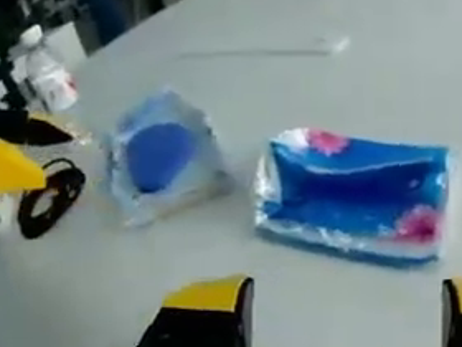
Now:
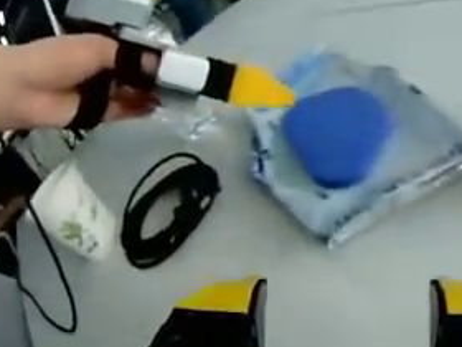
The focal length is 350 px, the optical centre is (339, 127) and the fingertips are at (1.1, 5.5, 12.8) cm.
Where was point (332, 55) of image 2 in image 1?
[173, 95]
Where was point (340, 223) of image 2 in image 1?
[139, 215]
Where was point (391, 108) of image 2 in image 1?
[194, 141]
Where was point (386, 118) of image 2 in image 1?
[189, 148]
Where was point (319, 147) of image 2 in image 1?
[141, 164]
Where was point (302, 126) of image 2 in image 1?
[137, 148]
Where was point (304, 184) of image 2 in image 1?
[130, 188]
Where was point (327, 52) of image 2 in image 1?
[170, 91]
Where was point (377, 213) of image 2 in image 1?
[158, 212]
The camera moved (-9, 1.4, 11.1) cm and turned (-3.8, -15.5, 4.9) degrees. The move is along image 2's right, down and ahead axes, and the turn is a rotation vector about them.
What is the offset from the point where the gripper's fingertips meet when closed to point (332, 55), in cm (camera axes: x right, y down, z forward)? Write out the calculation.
Match in image 1: (173, 95)
Lens distortion: too large to triangulate
Depth ~ 32.4 cm
Right of the camera = (x - centre x) * depth / focal length = (332 - 339) * 32.4 / 350 = -0.6 cm
Down from the camera = (y - centre y) * depth / focal length = (55 - 127) * 32.4 / 350 = -6.7 cm
From the fingertips = (right, down, depth) - fingertips = (-0.6, -6.7, 32.4) - (1.1, 5.5, 12.8) = (-1.7, -12.2, 19.6) cm
Between the fingers? no
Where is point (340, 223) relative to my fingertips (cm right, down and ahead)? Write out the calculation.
Match in image 1: (139, 215)
Lens distortion: too large to triangulate
Depth ~ 18.7 cm
Right of the camera ~ 0.1 cm
Down from the camera ~ 5.3 cm
From the fingertips = (right, down, depth) - fingertips = (0.1, 5.3, 18.7) - (1.1, 5.5, 12.8) = (-1.0, -0.2, 5.9) cm
Between the fingers? no
